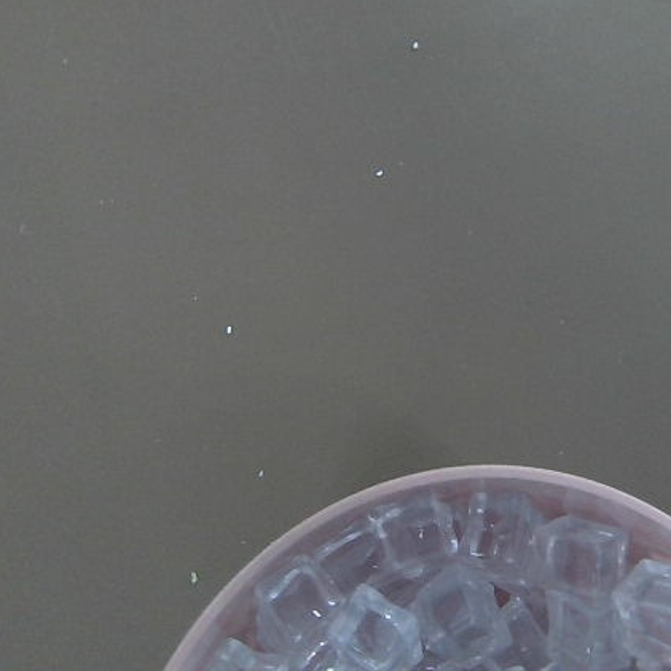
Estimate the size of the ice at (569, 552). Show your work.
Real size ≈ 2.8 cm
Edge pixels: (533, 544), (625, 565)
Size in the image = √((625 − 533)² + (565 − 544)²) = 94 px
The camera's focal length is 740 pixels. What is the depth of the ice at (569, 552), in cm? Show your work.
Depth = focal length × real size ÷ size in the image = 740 × 2.8 ÷ 94 = 22.0 cm
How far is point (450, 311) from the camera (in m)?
0.320
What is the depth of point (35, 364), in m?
0.304
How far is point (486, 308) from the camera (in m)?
0.321
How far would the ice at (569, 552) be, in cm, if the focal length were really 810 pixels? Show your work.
Depth = focal length × real size ÷ size in the image = 810 × 2.8 ÷ 94 = 24.1 cm
